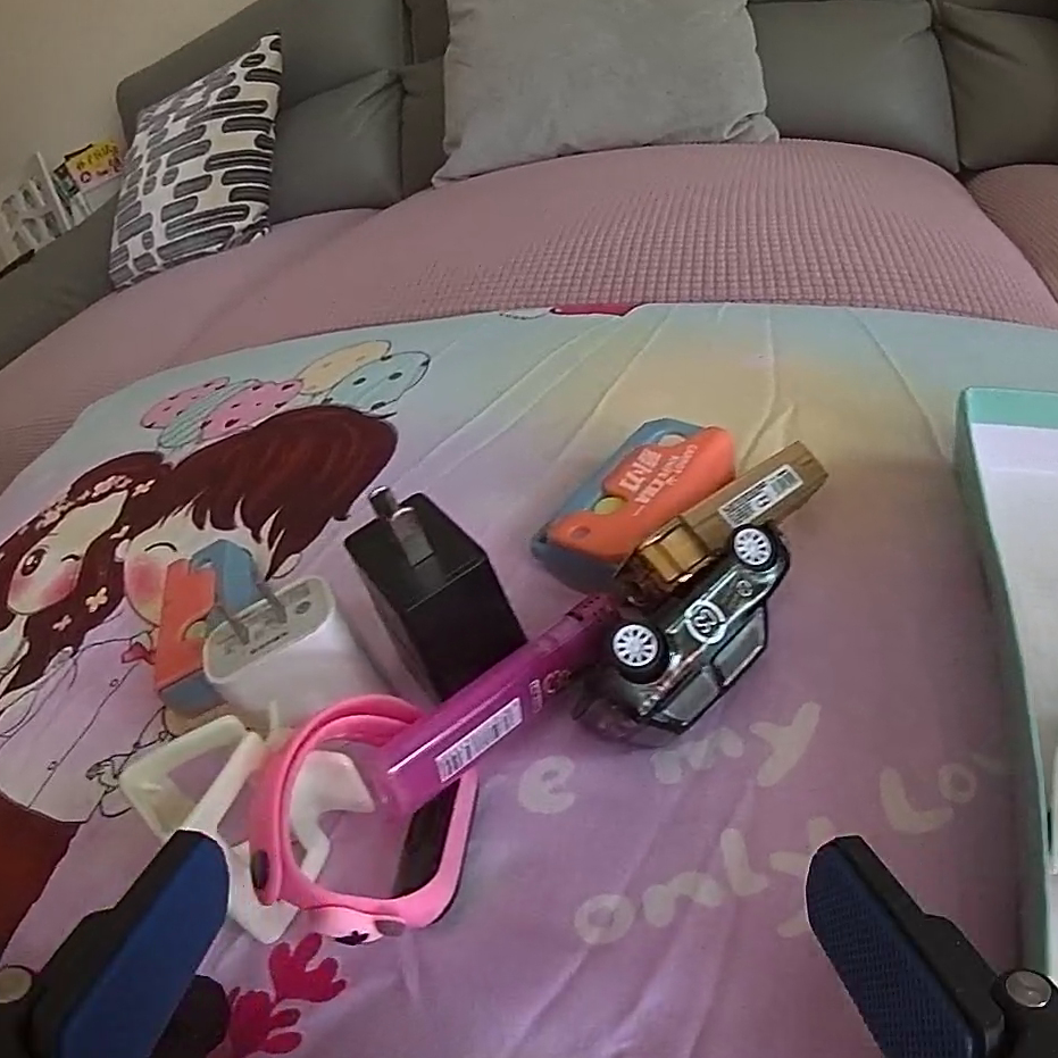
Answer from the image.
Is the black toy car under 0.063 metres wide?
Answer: yes
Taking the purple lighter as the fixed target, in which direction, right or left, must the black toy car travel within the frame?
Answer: left
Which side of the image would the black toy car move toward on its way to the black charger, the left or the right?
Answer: left
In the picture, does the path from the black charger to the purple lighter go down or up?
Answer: down
